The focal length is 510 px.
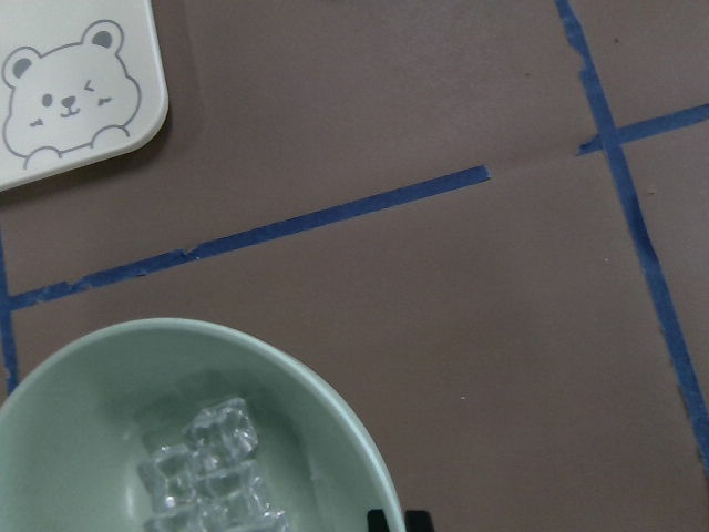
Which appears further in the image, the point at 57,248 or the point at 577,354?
the point at 57,248

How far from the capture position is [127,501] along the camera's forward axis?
207 mm

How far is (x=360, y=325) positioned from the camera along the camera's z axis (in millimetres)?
308

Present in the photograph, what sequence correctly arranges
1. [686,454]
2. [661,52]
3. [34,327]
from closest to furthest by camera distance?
[686,454], [661,52], [34,327]

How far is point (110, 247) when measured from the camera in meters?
0.336

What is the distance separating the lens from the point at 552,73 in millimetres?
310

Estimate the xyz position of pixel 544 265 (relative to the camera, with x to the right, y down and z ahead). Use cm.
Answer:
(11.0, 0.1, 29.8)

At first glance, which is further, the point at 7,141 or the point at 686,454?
the point at 7,141

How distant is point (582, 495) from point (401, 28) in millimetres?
297

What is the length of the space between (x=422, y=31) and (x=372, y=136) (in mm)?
75

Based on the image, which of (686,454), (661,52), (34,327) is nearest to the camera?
(686,454)

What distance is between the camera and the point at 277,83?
0.334 meters

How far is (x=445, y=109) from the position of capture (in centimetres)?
31.7

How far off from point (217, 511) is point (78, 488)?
5.5 cm

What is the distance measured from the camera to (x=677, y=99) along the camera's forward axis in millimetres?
298

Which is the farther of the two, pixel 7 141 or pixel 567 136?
pixel 7 141

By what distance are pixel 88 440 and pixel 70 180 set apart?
0.691 feet

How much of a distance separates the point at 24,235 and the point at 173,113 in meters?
0.130

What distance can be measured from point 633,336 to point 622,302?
0.065 ft

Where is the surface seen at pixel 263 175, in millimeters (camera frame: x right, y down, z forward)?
(-59, -57, 328)

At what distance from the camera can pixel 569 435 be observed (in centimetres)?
28.5

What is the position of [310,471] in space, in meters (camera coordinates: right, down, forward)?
(-0.018, 0.081, 0.201)

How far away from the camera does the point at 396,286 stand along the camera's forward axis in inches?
12.12
